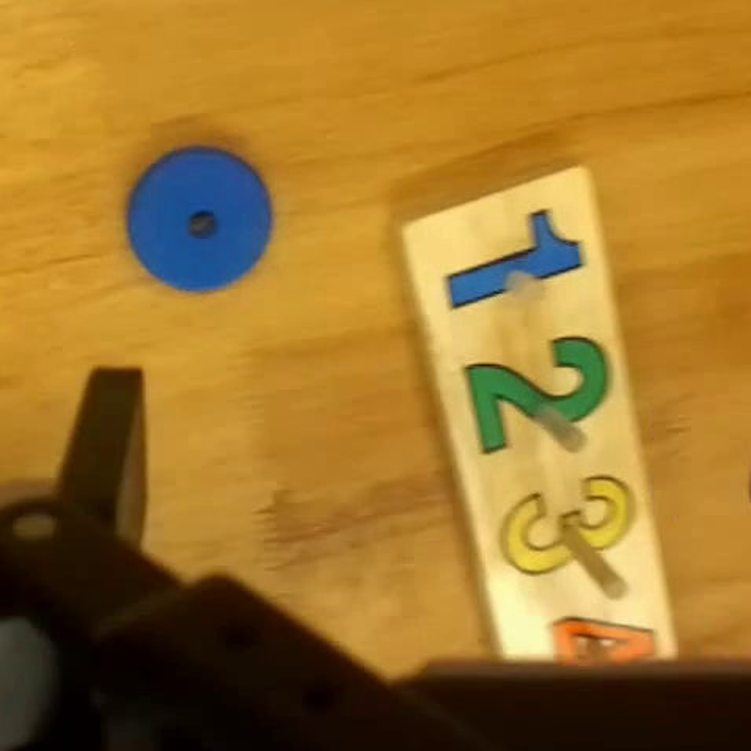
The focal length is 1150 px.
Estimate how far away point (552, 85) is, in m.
0.308
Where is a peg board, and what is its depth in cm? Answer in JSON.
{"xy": [542, 465], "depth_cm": 33.0}
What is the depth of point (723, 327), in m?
0.336
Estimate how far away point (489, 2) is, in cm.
29.9
